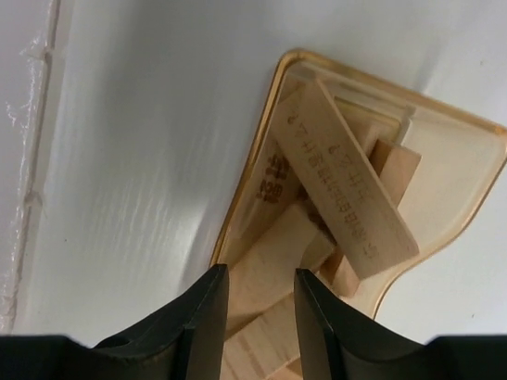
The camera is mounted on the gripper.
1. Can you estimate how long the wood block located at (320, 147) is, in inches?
3.0 inches
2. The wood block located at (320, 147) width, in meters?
0.026 meters
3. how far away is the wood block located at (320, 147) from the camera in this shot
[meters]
0.140 meters
